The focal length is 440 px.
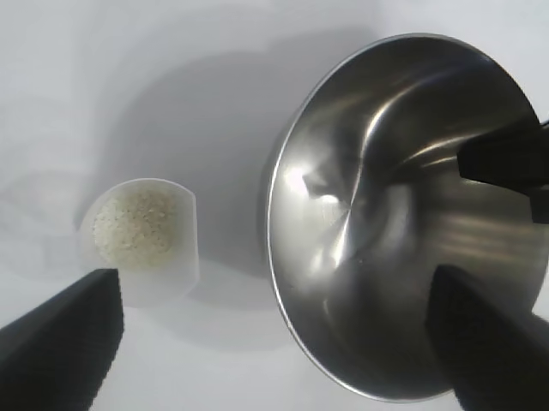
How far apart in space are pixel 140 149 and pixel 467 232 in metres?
0.24

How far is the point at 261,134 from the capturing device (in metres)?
0.35

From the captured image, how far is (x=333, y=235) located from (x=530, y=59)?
27.6 cm

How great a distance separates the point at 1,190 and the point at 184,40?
0.16 meters

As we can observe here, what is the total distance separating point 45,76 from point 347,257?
25.1 cm

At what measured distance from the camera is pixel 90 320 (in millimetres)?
104

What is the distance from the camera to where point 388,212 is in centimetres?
35.6

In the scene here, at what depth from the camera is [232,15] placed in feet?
1.11

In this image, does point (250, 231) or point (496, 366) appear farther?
point (250, 231)

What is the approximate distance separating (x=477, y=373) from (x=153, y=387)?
28.0 cm

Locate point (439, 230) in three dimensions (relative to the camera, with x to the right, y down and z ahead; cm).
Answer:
(12.2, 2.8, 34.1)

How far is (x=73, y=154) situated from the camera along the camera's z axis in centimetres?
30.2

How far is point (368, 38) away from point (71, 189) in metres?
0.26

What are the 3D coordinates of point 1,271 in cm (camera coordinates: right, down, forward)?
(-18.0, 5.0, 28.8)

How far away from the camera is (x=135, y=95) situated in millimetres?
315

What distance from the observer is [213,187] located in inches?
13.23

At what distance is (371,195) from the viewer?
0.35m

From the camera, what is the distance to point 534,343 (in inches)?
3.19

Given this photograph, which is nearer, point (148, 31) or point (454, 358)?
point (454, 358)

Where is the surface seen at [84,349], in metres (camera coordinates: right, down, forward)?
(-0.045, 0.036, 0.102)

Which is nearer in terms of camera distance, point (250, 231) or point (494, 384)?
point (494, 384)
